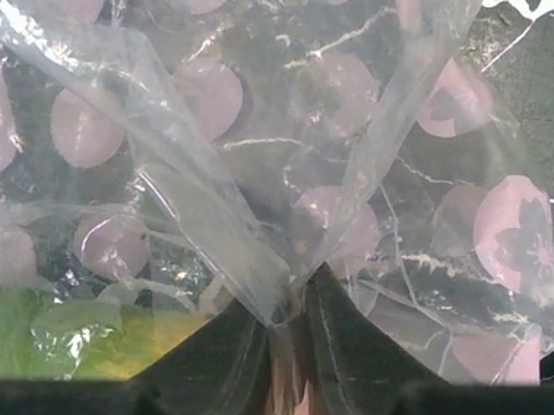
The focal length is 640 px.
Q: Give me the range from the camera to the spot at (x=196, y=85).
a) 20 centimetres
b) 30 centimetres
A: a
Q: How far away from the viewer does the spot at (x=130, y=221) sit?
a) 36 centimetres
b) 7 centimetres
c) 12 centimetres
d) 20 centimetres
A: d
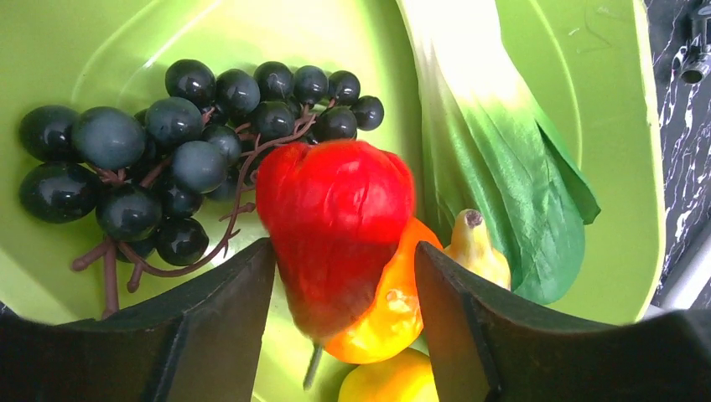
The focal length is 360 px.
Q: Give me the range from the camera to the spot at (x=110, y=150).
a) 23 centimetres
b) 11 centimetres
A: b
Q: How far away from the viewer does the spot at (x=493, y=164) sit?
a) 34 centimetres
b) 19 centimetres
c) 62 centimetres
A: b
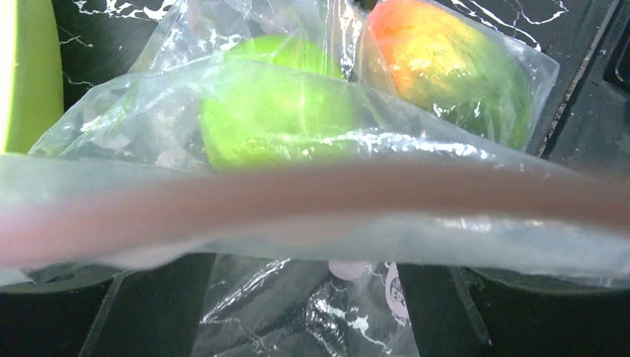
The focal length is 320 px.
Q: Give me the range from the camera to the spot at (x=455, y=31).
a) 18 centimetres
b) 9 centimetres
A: a
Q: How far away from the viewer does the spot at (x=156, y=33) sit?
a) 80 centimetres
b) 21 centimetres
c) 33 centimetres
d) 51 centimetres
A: b
